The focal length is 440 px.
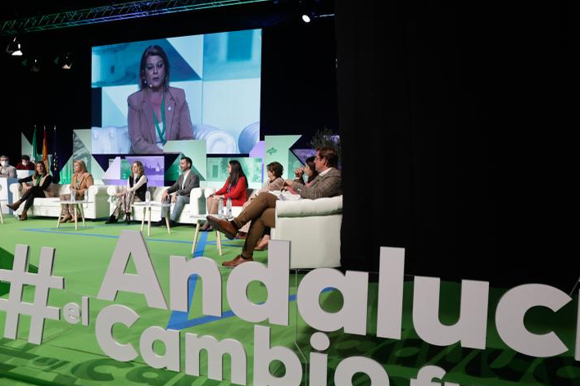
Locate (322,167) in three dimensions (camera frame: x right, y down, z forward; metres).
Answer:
(0.29, -0.22, 3.88)

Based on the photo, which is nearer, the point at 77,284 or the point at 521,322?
the point at 521,322

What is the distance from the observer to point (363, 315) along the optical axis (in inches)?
60.3

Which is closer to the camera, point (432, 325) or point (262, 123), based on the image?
point (432, 325)

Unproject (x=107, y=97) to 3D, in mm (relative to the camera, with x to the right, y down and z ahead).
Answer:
(-4130, -2151, 10132)

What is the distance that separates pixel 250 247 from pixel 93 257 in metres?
1.88

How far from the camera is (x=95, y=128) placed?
10296 millimetres

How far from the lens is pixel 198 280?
12.1 ft

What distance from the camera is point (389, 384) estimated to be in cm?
169

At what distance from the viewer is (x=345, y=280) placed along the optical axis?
1.56 meters

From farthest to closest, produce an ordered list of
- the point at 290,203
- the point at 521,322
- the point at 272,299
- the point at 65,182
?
1. the point at 65,182
2. the point at 290,203
3. the point at 272,299
4. the point at 521,322

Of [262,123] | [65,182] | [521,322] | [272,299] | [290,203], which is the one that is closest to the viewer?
[521,322]

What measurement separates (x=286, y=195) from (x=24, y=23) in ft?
28.0

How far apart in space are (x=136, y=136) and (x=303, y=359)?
28.7ft

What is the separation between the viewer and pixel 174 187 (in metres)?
7.38

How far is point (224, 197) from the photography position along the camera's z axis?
6.73 metres

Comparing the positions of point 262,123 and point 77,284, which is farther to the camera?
point 262,123

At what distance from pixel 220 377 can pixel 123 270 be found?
606 millimetres

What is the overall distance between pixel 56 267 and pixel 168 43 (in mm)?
6574

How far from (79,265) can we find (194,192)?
281 cm

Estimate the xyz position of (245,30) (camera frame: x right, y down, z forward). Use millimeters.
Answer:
(-897, -3272, 8948)

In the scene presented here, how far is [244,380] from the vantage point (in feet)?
5.63

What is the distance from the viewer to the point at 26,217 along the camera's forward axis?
871 cm
